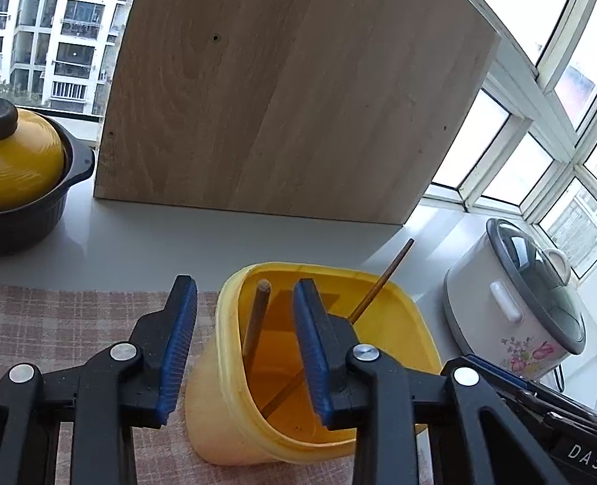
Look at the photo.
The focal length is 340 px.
- Tell me if the spot at (28, 331) is farther away than the large wooden board located at (285, 71). Reply YES or NO.
= NO
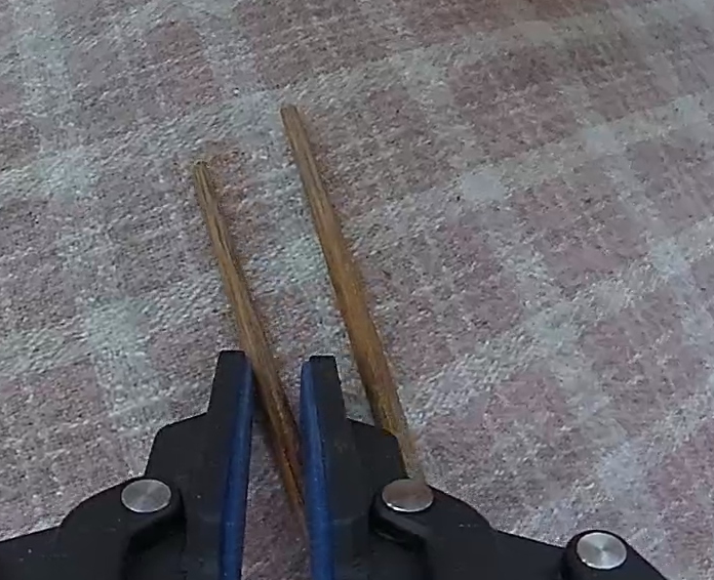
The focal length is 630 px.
- Tell me if the spot at (521, 10) is farther away than the spot at (269, 429). Reply YES or NO.
= YES
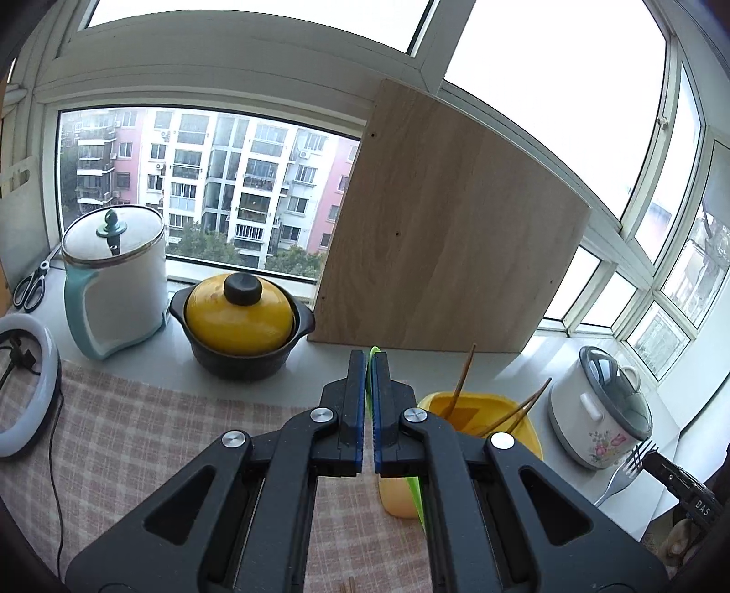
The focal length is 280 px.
- Tell me if the spot at (252, 420) is farther away than the spot at (602, 351). Reply YES or NO.
= NO
